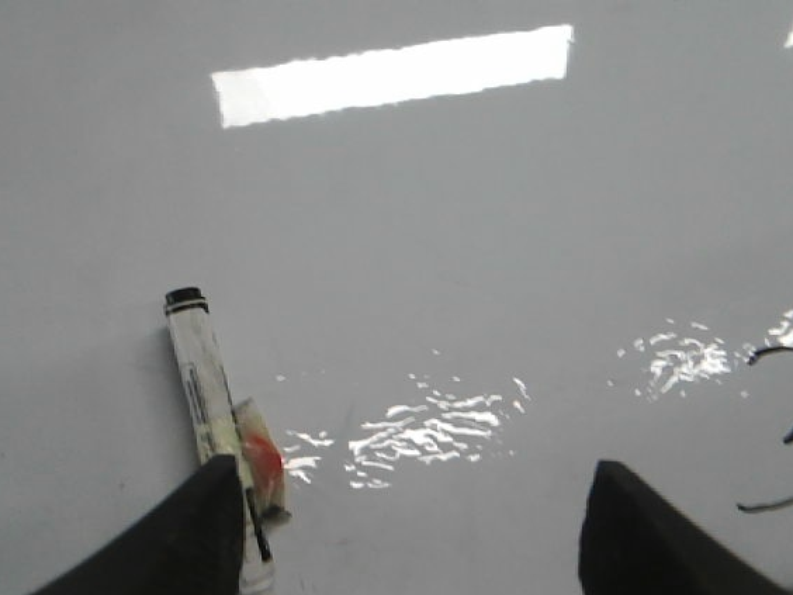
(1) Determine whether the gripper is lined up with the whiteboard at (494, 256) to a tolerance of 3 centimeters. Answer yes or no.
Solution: No.
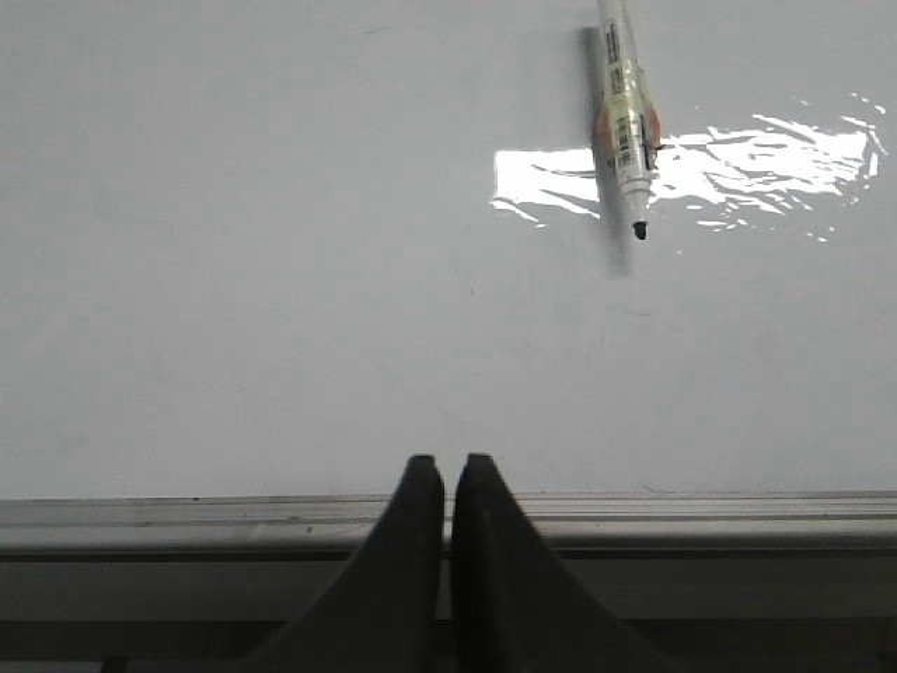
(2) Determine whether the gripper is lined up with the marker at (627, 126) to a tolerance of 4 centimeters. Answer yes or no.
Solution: No.
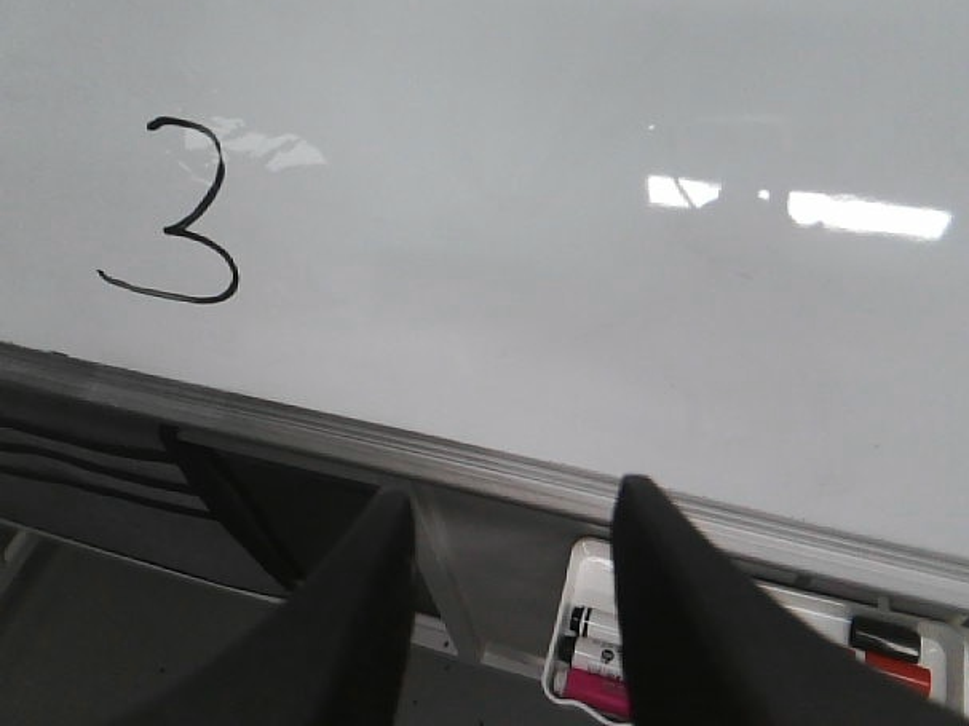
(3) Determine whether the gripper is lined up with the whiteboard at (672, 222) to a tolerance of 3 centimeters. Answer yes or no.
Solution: No.
